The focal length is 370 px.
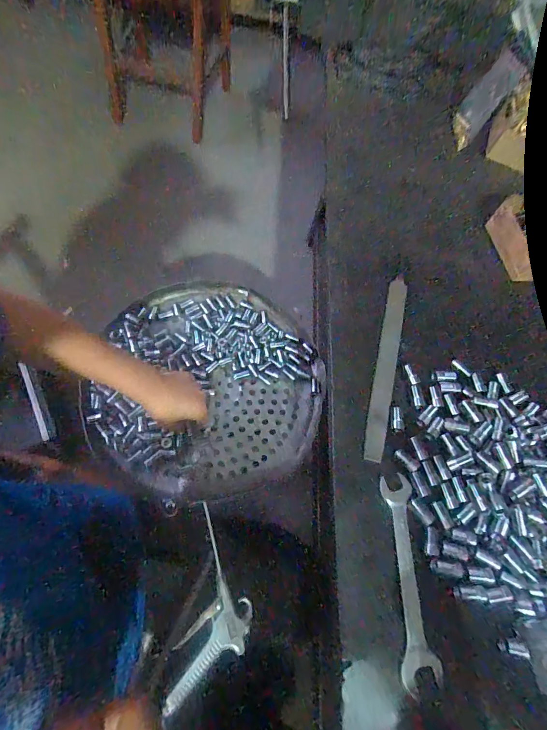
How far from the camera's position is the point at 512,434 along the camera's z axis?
1.354ft

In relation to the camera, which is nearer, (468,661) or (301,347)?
(468,661)

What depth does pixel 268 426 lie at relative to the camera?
2.037 feet

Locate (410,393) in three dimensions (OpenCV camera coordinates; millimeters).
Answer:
(160, 34, 430)

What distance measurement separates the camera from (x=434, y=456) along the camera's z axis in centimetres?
40.0

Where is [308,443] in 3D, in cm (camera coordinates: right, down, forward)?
(5.7, 12.8, 60.3)

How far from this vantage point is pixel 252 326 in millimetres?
678

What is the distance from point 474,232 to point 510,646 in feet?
1.855

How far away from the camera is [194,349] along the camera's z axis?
65.5 centimetres

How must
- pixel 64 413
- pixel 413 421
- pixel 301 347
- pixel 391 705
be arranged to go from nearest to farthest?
pixel 391 705, pixel 413 421, pixel 64 413, pixel 301 347

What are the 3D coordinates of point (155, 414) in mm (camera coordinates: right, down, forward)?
(-158, 67, 493)

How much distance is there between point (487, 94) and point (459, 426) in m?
0.615

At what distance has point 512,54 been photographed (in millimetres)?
607

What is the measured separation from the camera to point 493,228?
588 millimetres

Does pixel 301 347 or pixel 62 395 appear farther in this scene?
pixel 301 347

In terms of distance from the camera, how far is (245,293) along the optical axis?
0.714 metres

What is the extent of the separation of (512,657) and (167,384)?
45.5 centimetres

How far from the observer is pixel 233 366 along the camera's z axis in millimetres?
656

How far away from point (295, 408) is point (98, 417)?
31.4 cm

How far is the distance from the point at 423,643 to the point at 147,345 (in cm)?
54.8

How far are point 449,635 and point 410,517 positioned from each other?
10.1 centimetres

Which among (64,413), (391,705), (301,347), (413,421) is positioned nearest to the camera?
(391,705)

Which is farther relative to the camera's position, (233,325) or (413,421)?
(233,325)
